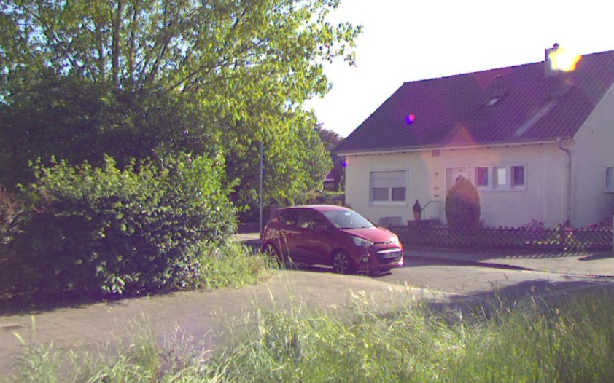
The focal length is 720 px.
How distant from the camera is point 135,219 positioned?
989cm

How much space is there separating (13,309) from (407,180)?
22.6 m

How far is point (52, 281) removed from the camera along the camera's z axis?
30.0 feet

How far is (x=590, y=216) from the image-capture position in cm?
2503

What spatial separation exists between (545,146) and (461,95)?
6.30 metres

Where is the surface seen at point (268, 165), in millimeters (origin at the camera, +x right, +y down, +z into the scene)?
(-1812, -1162, 33520)

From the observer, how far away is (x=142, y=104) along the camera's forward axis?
1288 cm

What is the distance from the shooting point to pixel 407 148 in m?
28.9

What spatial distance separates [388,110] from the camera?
33.6m

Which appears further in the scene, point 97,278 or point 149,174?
point 149,174

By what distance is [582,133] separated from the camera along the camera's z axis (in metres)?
24.7

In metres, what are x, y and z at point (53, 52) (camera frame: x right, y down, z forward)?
(-4.67, -2.45, 13.11)

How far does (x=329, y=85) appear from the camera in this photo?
17709 millimetres

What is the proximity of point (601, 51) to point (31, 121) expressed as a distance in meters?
23.0

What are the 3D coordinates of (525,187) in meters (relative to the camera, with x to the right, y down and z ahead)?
(7.71, -0.13, 26.09)

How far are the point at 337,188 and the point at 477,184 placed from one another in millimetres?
23607

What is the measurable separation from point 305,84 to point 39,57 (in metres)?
6.09

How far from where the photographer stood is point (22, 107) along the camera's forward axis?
12.3 meters

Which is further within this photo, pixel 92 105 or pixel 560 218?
pixel 560 218

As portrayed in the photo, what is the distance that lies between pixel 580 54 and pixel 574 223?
777 centimetres

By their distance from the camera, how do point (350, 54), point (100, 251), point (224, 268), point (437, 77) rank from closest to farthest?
point (100, 251)
point (224, 268)
point (350, 54)
point (437, 77)

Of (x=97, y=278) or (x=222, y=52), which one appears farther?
(x=222, y=52)

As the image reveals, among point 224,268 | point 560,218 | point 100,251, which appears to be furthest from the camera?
point 560,218
